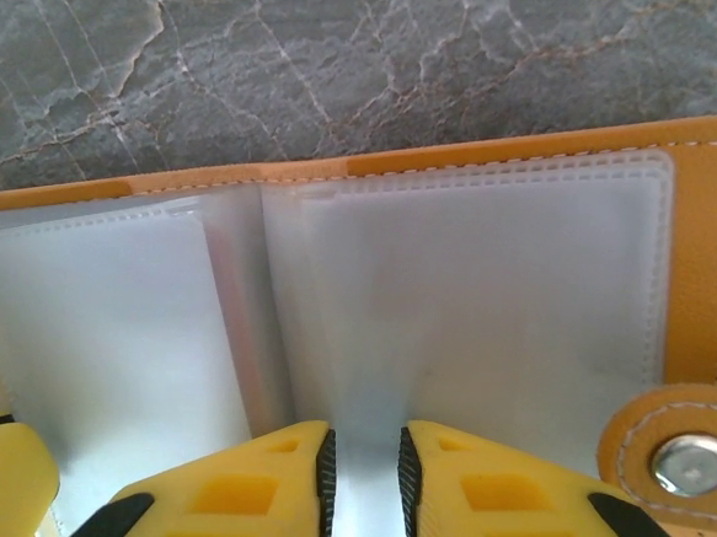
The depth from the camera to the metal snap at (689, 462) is 7.2 centimetres.
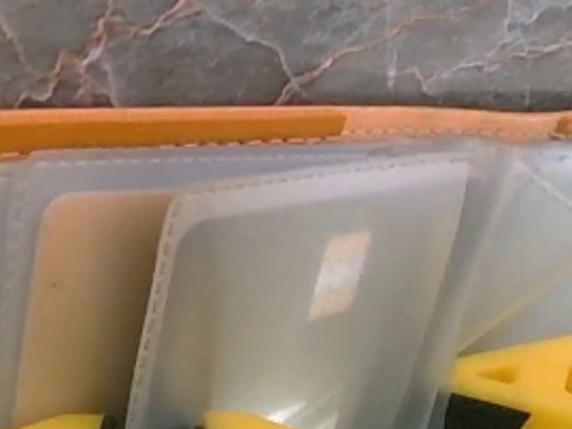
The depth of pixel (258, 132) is 9.8 centimetres.
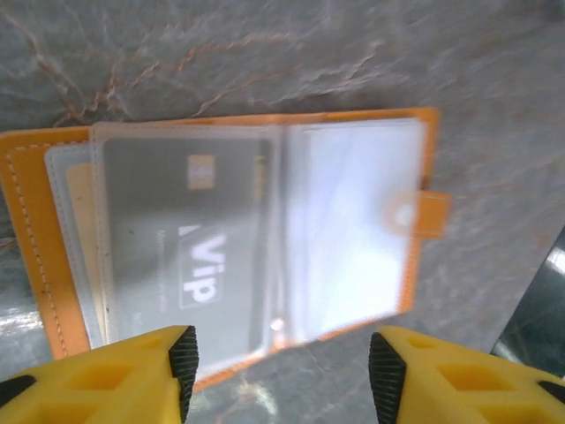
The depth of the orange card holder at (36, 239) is 9.5 centimetres.
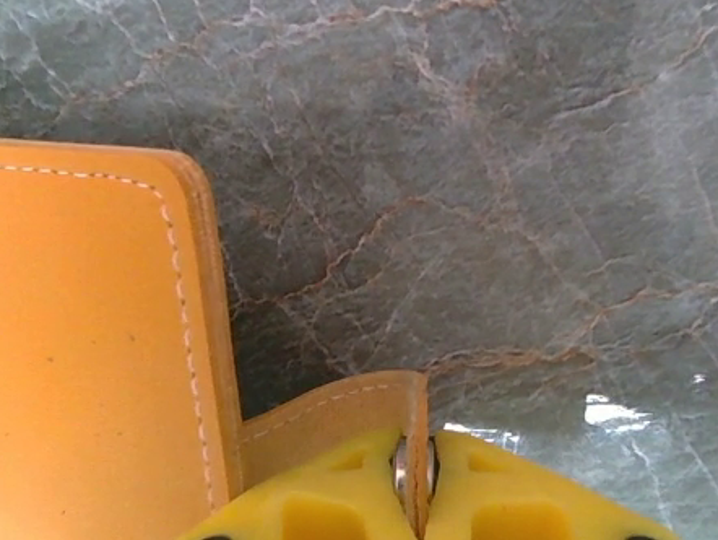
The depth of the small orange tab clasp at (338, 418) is 10.1 centimetres.
